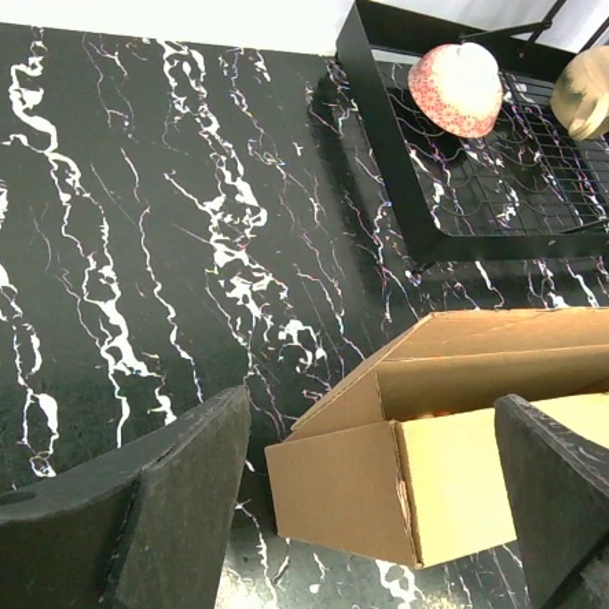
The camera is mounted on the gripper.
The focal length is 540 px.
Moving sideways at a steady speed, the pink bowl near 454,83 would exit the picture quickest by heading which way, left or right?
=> right
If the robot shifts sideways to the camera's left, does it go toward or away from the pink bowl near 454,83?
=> away from
